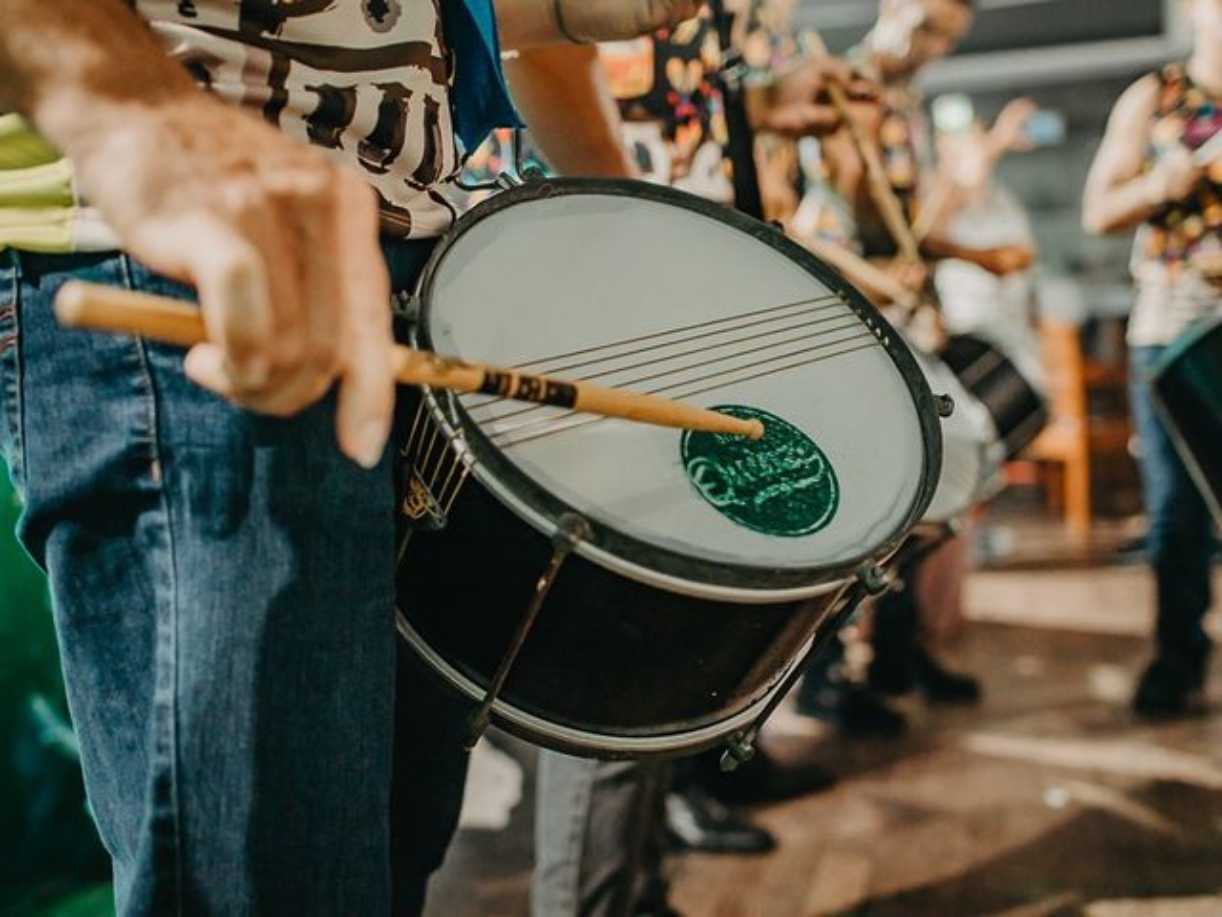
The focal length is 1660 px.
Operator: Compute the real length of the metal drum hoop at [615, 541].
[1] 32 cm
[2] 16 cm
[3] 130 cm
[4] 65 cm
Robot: [1]
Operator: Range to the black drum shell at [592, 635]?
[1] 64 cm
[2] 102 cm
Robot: [2]
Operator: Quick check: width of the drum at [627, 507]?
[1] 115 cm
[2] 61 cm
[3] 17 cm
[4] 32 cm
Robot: [4]
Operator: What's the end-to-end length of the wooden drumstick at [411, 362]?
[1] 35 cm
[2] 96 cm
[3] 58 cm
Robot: [1]
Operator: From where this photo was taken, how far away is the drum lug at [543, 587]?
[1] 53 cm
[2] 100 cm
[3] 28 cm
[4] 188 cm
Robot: [2]
